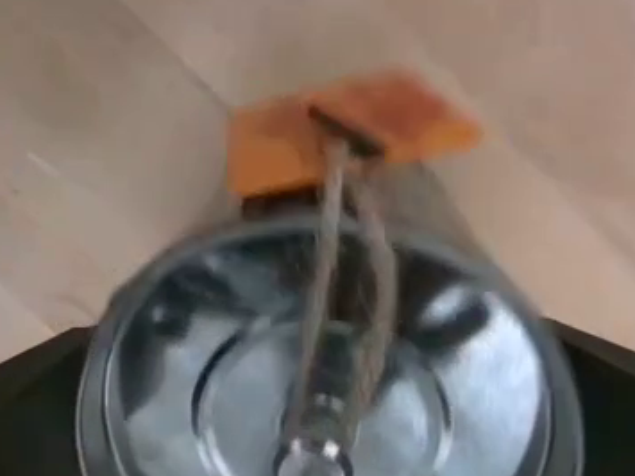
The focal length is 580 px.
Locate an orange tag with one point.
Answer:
[351,124]

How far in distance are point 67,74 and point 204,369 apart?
0.359ft

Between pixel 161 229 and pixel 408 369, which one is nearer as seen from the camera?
pixel 408 369

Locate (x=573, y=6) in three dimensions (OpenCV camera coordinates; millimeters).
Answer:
(64, -58, 151)

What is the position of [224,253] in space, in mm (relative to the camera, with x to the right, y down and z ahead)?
(-15, 2, 90)

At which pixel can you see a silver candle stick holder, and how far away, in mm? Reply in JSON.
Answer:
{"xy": [313, 394], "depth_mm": 89}

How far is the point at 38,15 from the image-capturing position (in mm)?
155

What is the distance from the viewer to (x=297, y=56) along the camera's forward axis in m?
0.156

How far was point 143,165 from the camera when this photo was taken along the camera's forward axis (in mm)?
166

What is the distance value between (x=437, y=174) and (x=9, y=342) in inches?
5.77

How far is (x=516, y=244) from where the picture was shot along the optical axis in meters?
0.168

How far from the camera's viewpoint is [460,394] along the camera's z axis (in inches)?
3.57

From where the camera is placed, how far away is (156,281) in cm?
8.9

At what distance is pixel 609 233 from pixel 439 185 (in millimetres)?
49

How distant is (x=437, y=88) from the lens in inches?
6.20

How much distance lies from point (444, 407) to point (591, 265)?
0.099 m

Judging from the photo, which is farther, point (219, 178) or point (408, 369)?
point (219, 178)

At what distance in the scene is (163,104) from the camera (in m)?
0.161
